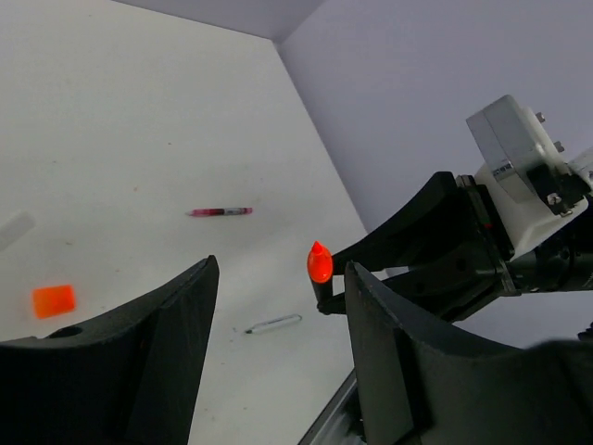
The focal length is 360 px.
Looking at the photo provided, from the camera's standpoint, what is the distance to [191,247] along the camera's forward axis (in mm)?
487

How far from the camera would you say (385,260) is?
261mm

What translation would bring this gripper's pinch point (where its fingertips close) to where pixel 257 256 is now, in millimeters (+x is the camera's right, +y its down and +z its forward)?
(-54, 32, 421)

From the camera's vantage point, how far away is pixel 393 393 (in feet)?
0.25

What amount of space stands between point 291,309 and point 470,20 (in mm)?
629

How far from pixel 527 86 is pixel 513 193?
2.052 feet

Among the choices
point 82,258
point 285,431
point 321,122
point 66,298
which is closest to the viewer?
point 66,298

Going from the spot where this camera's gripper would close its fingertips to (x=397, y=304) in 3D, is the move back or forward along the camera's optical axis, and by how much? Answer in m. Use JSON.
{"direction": "back", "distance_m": 0.053}

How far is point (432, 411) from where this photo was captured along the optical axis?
0.194 feet

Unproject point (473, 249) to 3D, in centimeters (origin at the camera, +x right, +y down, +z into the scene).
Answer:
(9.8, 1.4, 19.8)

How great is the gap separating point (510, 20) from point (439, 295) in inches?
26.13

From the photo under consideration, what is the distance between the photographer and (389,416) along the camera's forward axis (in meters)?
0.08

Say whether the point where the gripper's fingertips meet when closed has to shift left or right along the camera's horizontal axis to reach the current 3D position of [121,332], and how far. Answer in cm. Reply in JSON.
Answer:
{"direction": "left", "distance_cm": 3.0}

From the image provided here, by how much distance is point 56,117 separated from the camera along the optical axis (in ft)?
1.37

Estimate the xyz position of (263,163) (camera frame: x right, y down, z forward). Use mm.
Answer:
(-58, -112, 667)

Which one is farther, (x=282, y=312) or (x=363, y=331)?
(x=282, y=312)

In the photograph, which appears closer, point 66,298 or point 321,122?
point 66,298

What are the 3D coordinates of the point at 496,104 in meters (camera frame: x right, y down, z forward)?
(0.100, -0.060, 0.179)

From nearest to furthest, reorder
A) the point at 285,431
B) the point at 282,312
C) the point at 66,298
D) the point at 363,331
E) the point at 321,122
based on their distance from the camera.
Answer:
1. the point at 363,331
2. the point at 66,298
3. the point at 285,431
4. the point at 282,312
5. the point at 321,122

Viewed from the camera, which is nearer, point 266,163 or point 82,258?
point 82,258

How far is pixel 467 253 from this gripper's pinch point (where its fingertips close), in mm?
113

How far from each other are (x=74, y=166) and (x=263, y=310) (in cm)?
31.0

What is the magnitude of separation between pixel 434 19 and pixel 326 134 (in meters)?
0.33

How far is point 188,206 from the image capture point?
1.669ft

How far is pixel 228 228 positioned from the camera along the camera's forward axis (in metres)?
0.55

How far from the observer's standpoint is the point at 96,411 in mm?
63

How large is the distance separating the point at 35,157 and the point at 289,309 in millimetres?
392
